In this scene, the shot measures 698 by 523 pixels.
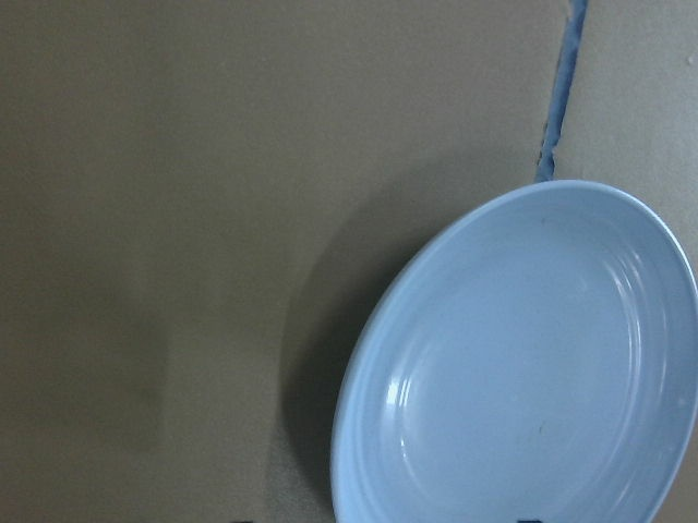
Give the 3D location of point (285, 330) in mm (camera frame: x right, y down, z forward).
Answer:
(-24, 25, 189)

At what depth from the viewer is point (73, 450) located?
0.543 ft

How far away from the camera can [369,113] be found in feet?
0.625

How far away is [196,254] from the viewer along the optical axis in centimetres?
17.3

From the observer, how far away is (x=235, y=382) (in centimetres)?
18.5

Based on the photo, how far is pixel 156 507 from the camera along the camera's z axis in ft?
0.589

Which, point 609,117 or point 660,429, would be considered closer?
point 609,117

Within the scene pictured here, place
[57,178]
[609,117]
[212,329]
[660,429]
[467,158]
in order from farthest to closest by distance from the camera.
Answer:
[660,429] → [609,117] → [467,158] → [212,329] → [57,178]

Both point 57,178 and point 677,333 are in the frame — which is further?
point 677,333

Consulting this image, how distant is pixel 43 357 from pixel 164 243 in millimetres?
51

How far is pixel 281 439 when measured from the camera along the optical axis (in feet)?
0.641

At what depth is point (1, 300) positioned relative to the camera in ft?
0.497

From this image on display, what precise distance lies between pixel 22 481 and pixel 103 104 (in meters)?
0.122

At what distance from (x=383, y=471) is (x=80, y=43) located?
0.186 m

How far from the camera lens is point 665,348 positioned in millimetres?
261

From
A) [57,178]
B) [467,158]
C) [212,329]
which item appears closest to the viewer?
[57,178]

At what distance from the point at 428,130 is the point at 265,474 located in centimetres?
14.9

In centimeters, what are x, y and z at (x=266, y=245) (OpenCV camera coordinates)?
(-3.0, -0.7, 18.2)

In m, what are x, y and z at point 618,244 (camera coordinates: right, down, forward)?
(0.126, -0.009, 0.238)

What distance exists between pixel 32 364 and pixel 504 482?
204 millimetres

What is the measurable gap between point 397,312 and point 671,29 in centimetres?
20.3

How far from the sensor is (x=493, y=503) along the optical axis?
23.8cm

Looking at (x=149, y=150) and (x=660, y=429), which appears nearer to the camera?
(x=149, y=150)
